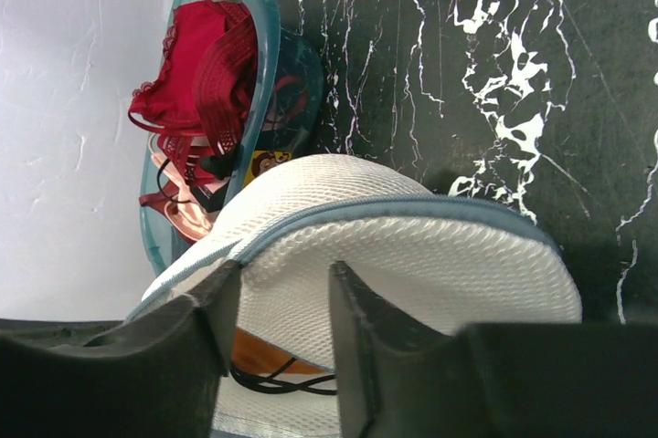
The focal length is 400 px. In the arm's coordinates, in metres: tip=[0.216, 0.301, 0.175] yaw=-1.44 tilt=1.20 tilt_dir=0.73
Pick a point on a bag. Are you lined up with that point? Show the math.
Bag: pixel (454, 257)
Where the gripper would land if lowered straight down: (282, 269)
Gap right in the picture ≈ 0.040 m
Gap up in the picture ≈ 0.005 m
Picture right, in the arm's axes = (cos(yaw), sin(yaw)) = (cos(-1.44), sin(-1.44)) = (0.130, -0.991)
Picture up, in the arm's axes = (-sin(yaw), cos(yaw)) = (0.991, 0.130)
Move = gap right · picture right + gap up · picture up = 0.040 · (0.130, -0.991) + 0.005 · (0.991, 0.130) = (0.010, -0.039) m
New position = tip + move = (0.216, 0.301) + (0.010, -0.039) = (0.226, 0.262) m
Distance to move = √(0.010² + (-0.039)²) = 0.040 m
Lined up (within 0.02 m)? 0.040 ≥ 0.02, so no
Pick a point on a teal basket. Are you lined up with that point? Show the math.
Teal basket: pixel (298, 57)
Where the gripper would land if lowered straight down: (282, 269)
Gap right in the picture ≈ -0.158 m, ignoring height (the point only appears right of the landing spot because of the viewpoint)
Gap up in the picture ≈ 0.166 m
Picture right, in the arm's axes = (cos(yaw), sin(yaw)) = (cos(-1.44), sin(-1.44)) = (0.130, -0.991)
Picture up, in the arm's axes = (-sin(yaw), cos(yaw)) = (0.991, 0.130)
Move = gap right · picture right + gap up · picture up = -0.158 · (0.130, -0.991) + 0.166 · (0.991, 0.130) = (0.144, 0.178) m
New position = tip + move = (0.216, 0.301) + (0.144, 0.178) = (0.360, 0.479) m
Distance to move = √(0.144² + 0.178²) = 0.229 m
Lined up (within 0.02 m)? 0.229 ≥ 0.02, so no
